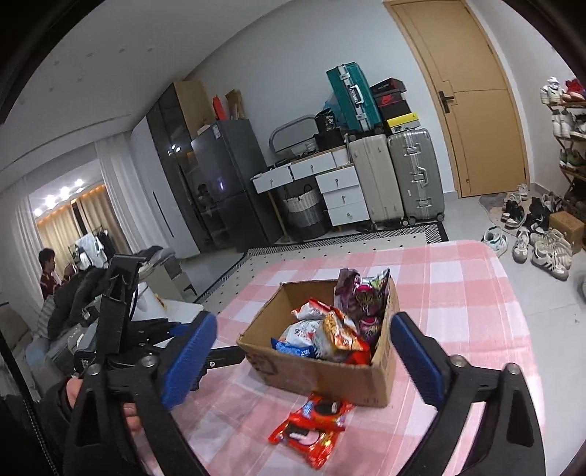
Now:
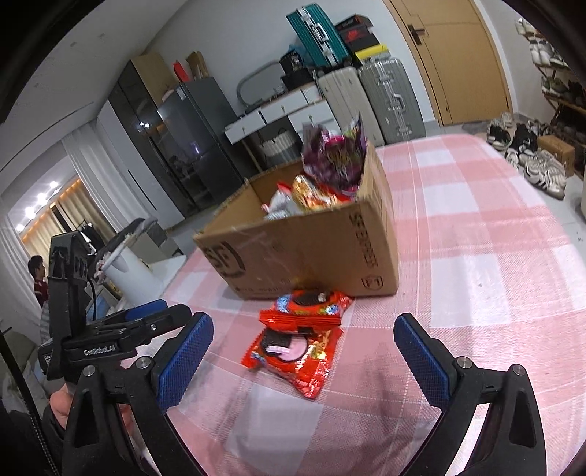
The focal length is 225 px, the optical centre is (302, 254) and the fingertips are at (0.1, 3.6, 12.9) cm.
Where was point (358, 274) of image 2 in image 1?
[362, 395]
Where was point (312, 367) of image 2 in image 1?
[320, 449]
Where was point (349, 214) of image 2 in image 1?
[363, 371]
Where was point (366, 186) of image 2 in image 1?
[379, 353]
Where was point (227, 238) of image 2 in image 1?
[268, 355]
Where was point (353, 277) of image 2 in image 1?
[358, 396]
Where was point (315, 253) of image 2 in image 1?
[334, 381]
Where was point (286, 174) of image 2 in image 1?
[317, 288]
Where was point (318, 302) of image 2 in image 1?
[331, 412]
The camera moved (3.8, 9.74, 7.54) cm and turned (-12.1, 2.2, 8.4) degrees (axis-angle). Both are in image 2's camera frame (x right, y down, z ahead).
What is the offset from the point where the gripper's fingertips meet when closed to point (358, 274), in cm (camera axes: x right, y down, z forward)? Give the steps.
In image 1: (362, 395)
Lens distortion: too large to triangulate
Estimated depth ≈ 20.2 cm
Right of the camera ≈ 5.2 cm
Down from the camera ≈ 1.8 cm
Offset = (right, down, depth) − fingertips = (5.2, 1.8, 20.2) − (0.1, 3.6, 12.9) = (5.1, -1.8, 7.3) cm
Between the fingers? no
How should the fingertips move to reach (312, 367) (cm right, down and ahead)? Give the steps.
In image 1: (320, 449)
Lens distortion: too large to triangulate
Estimated depth ≈ 17.4 cm
Right of the camera ≈ 0.8 cm
Down from the camera ≈ 9.6 cm
Offset = (right, down, depth) − fingertips = (0.8, 9.6, 17.4) − (0.1, 3.6, 12.9) = (0.7, 6.0, 4.5) cm
Between the fingers? no
